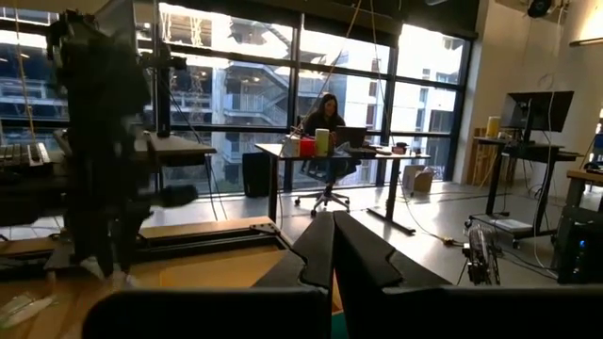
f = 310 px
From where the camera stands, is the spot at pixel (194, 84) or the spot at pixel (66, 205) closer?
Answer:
the spot at pixel (66, 205)
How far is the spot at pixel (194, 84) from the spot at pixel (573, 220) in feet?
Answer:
about 12.0 feet
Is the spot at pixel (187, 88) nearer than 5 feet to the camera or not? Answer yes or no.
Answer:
no
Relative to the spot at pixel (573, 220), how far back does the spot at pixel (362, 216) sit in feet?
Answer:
about 4.0 feet
